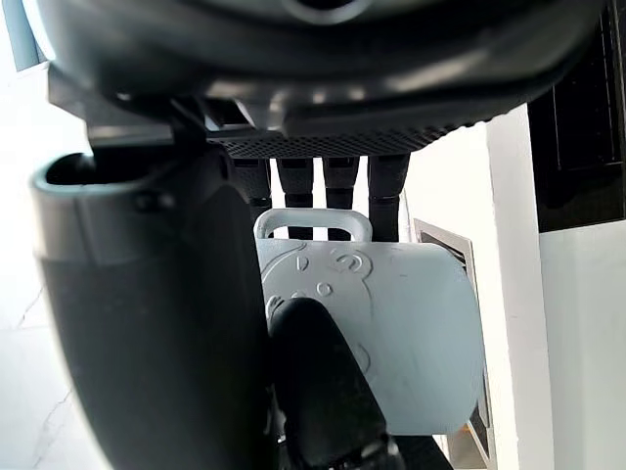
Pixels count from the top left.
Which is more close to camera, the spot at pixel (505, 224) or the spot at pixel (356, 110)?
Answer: Of the spot at pixel (505, 224) and the spot at pixel (356, 110), the one in front from the camera's view is the spot at pixel (356, 110).
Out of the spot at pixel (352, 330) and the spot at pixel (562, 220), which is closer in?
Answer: Comparing how far the spot at pixel (352, 330) and the spot at pixel (562, 220) are from the camera, the nearer is the spot at pixel (352, 330).
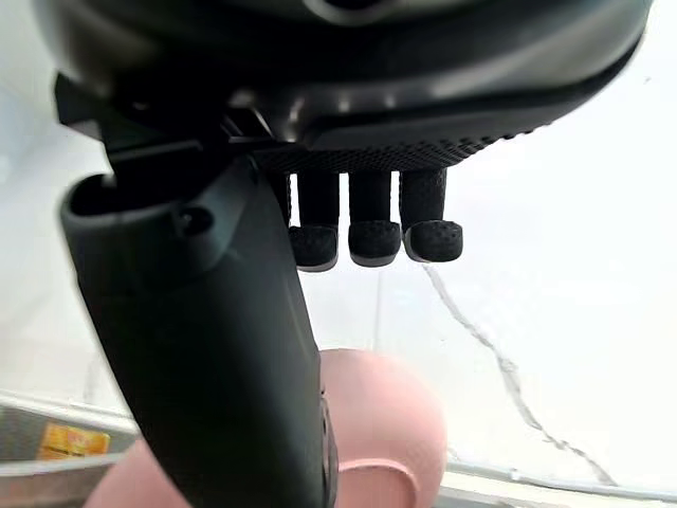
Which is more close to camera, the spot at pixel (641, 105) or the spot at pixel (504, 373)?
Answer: Of the spot at pixel (641, 105) and the spot at pixel (504, 373), the one in front from the camera's view is the spot at pixel (504, 373).
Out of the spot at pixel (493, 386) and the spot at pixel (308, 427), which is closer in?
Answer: Comparing how far the spot at pixel (493, 386) and the spot at pixel (308, 427) are from the camera, the nearer is the spot at pixel (308, 427).
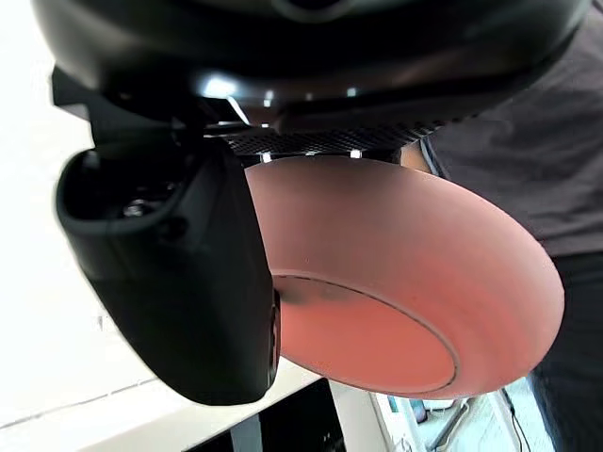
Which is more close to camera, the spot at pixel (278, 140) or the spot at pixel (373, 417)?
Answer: Of the spot at pixel (278, 140) and the spot at pixel (373, 417), the one in front from the camera's view is the spot at pixel (278, 140).
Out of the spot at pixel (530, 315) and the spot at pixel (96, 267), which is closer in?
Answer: Comparing how far the spot at pixel (530, 315) and the spot at pixel (96, 267) are from the camera, the nearer is the spot at pixel (96, 267).
